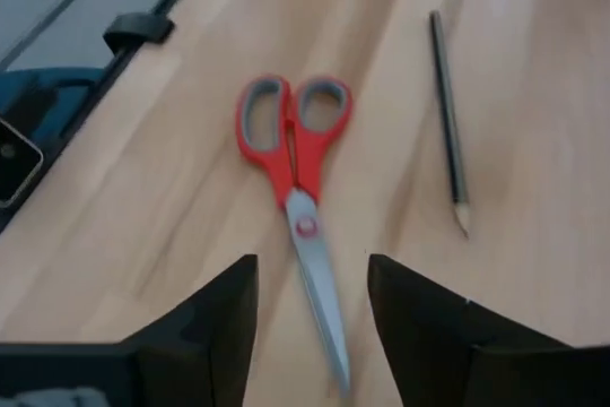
Straight-line range from the fingertips to the dark pencil at [446, 119]: 15.6cm.
